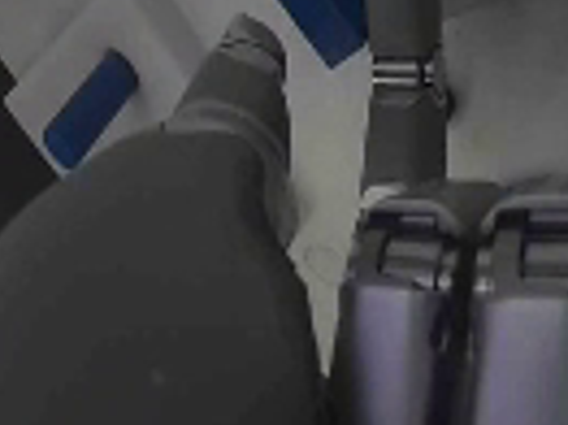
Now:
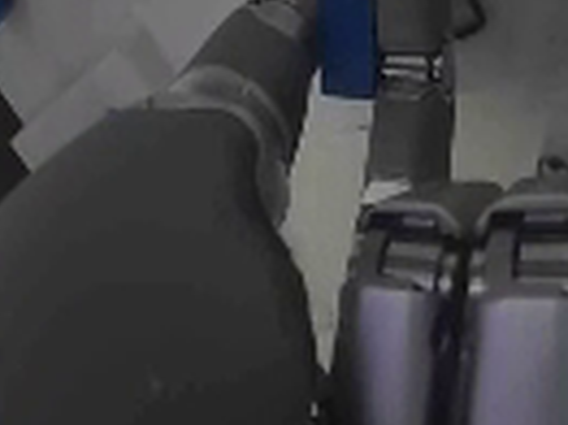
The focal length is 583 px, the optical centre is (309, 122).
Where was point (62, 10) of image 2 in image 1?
out of view
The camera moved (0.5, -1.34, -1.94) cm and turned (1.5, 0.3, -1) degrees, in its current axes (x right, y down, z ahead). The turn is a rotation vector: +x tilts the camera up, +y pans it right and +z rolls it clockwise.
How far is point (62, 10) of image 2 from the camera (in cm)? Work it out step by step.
Same point in image 1: out of view, so can't triangulate
Depth ≈ 22.6 cm
